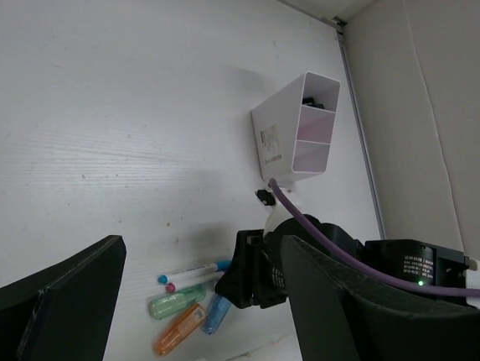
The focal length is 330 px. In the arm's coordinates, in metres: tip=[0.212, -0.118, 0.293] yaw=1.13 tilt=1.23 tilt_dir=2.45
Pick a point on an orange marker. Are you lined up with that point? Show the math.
Orange marker: pixel (192, 318)
Spot straight below the gripper: (71, 273)
Gap right in the image ~ 0.158 m
Gap up in the image ~ -0.057 m
Image right, in the arm's axes = (cos(yaw), sin(yaw)) = (cos(1.13), sin(1.13)) = (0.427, 0.904)
Image up, in the arm's axes = (-sin(yaw), cos(yaw)) = (-0.904, 0.427)
Move = gap right * image right + gap up * image up = 0.158 * (0.427, 0.904) + (-0.057) * (-0.904, 0.427) = (0.119, 0.118) m
Goal = tip + move = (0.212, -0.118) + (0.119, 0.118) = (0.331, 0.000) m
Length of the move = sqrt(0.119**2 + 0.118**2) = 0.168 m
Lined up (within 0.02 m)? 0.168 >= 0.02, so no
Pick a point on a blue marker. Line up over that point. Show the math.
Blue marker: pixel (220, 306)
Spot straight below the gripper: (71, 273)
Gap right in the image ~ 0.204 m
Gap up in the image ~ -0.041 m
Image right, in the arm's axes = (cos(yaw), sin(yaw)) = (cos(1.13), sin(1.13)) = (0.427, 0.904)
Image up, in the arm's axes = (-sin(yaw), cos(yaw)) = (-0.904, 0.427)
Move = gap right * image right + gap up * image up = 0.204 * (0.427, 0.904) + (-0.041) * (-0.904, 0.427) = (0.124, 0.167) m
Goal = tip + move = (0.212, -0.118) + (0.124, 0.167) = (0.336, 0.049) m
Length of the move = sqrt(0.124**2 + 0.167**2) = 0.208 m
Lined up to begin with (within 0.02 m)? 0.208 >= 0.02, so no
